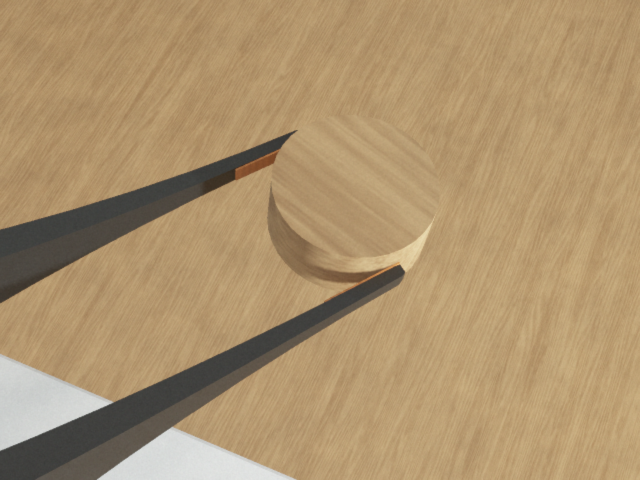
- gripper opening for the cylinder: 5 cm
- the cylinder range from camera: 27 cm
